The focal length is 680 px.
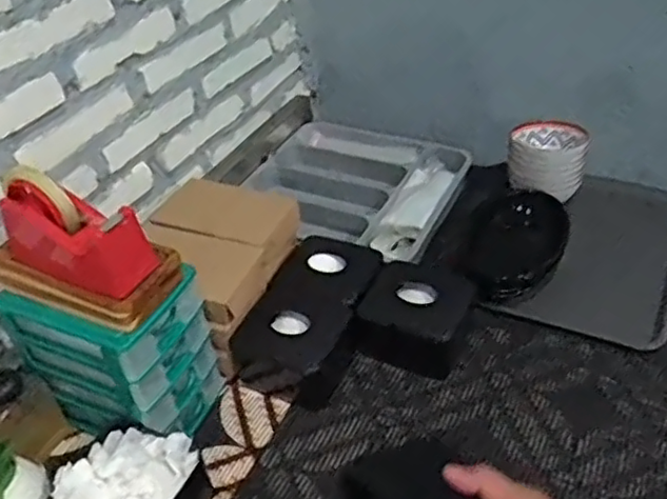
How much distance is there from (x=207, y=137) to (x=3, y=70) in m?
0.400

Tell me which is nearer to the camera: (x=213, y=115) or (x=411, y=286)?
(x=411, y=286)

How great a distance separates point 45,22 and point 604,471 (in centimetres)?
83.4

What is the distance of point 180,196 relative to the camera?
97.5 cm

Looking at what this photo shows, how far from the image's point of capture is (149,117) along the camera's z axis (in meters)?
1.006

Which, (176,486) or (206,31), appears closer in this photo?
(176,486)

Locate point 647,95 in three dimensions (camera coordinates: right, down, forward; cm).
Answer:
(48.4, -23.8, 101.8)

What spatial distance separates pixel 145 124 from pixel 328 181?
338 millimetres

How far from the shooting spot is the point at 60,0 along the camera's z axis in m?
0.813

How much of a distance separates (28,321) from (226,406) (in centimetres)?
26.9

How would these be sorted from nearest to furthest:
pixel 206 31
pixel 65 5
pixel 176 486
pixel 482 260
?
pixel 176 486, pixel 65 5, pixel 482 260, pixel 206 31

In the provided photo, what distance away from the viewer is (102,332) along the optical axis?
0.712 metres

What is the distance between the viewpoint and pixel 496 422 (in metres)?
0.825

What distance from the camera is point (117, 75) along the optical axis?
3.047 feet

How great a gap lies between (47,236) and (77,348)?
13.0 centimetres

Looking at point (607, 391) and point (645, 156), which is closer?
point (607, 391)

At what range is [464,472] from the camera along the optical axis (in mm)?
506

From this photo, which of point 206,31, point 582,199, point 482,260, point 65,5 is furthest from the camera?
point 582,199

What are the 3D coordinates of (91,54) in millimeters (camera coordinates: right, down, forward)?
(-317, -256, 878)

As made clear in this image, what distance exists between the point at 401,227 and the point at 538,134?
0.305 m

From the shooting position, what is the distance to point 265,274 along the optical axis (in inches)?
36.30

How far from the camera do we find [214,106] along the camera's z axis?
1.132 meters

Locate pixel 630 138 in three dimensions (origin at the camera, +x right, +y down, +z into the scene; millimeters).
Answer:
(506, -189, 1129)
